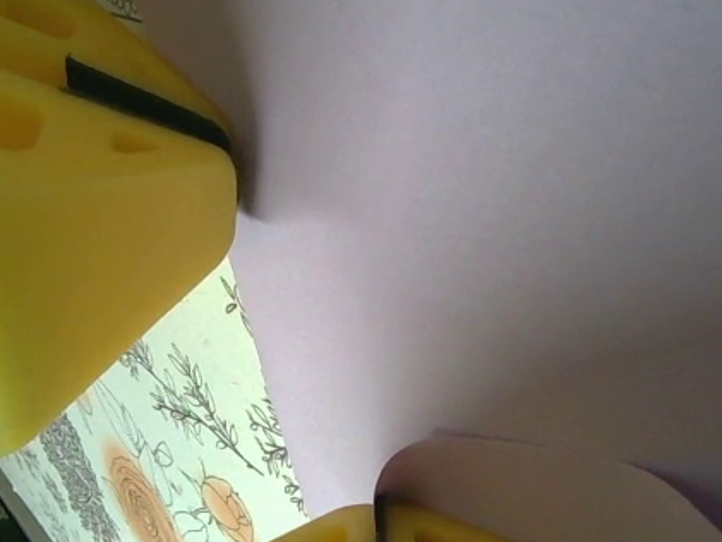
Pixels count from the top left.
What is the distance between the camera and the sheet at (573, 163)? Roughly 0.056 m from the viewpoint.
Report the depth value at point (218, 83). Its depth is about 0.089 m.
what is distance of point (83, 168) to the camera Roughly 0.066 m from the viewpoint.
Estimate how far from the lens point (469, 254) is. The camera is 0.067 m from point (469, 254).
